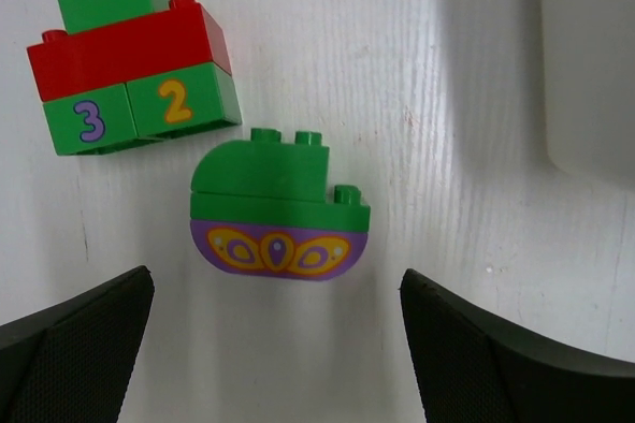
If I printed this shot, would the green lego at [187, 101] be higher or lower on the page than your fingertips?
Higher

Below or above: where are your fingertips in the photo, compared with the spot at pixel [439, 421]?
Above

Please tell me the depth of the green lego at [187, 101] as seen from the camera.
Around 14.4 centimetres

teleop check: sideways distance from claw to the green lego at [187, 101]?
Left 3.0 centimetres

